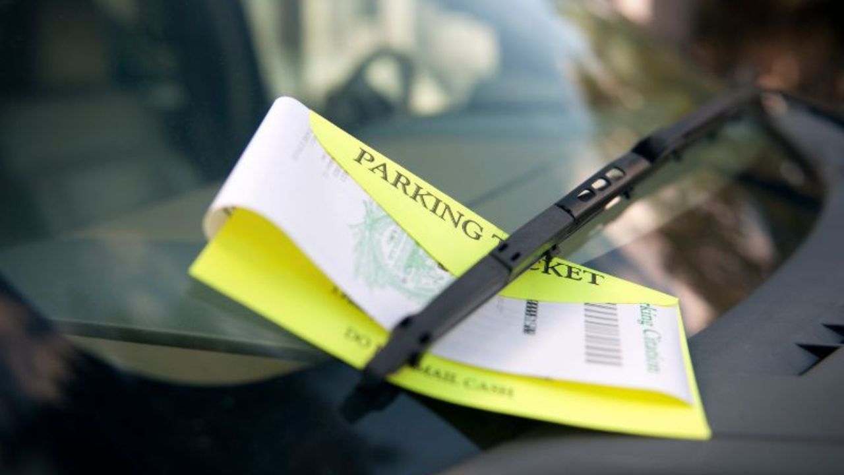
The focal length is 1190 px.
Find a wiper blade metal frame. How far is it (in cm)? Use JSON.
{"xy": [539, 243], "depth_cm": 39.8}
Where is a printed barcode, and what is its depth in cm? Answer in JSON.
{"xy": [602, 334], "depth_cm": 38.5}
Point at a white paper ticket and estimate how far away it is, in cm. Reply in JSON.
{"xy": [418, 278], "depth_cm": 38.7}
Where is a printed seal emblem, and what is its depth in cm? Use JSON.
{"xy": [394, 258], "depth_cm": 38.8}
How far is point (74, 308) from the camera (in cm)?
39.6
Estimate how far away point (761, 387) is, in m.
0.375
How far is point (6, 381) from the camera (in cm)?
35.9
